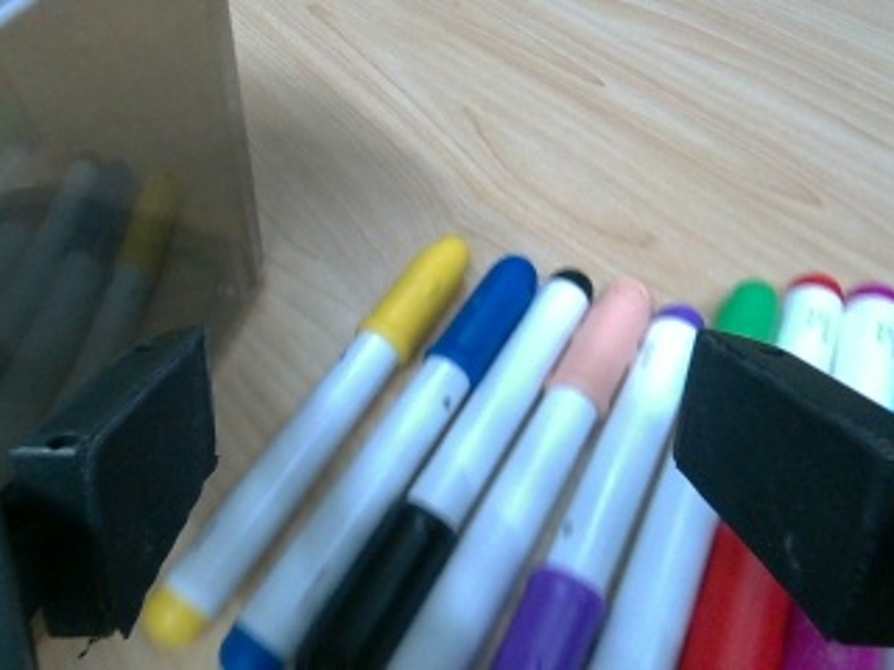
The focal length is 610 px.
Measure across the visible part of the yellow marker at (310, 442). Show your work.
Actual size ≈ 1.3 cm
Edge pixels: (288, 426), (328, 456)
Apparent size = √((328 − 288)² + (456 − 426)²) = 50 px
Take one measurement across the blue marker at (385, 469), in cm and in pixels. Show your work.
Actual size ≈ 1.3 cm
Edge pixels: (362, 454), (406, 484)
Apparent size = √((406 − 362)² + (484 − 454)²) = 53 px
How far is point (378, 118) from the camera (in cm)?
25.4
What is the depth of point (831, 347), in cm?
16.5
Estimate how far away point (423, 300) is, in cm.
17.8
